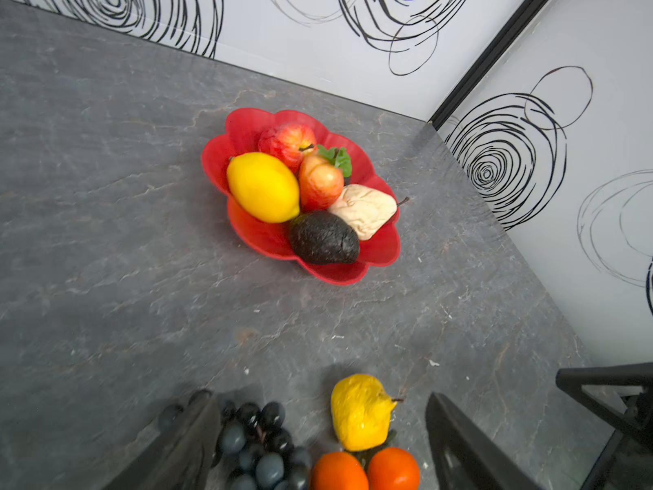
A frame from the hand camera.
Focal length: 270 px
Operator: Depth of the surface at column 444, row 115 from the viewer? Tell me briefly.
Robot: Maybe 79.2 centimetres.
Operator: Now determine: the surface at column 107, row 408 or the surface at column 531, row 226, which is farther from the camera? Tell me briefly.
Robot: That's the surface at column 531, row 226.
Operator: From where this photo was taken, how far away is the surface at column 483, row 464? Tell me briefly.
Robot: About 6.2 centimetres.
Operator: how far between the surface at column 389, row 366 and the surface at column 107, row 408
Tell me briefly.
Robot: Somewhere around 25.5 centimetres.
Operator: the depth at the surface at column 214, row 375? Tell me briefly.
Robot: 22.6 centimetres or so.
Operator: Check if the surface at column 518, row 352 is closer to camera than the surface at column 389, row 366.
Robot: no
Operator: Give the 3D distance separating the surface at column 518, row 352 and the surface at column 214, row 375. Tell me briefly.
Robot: Just about 44.7 centimetres.
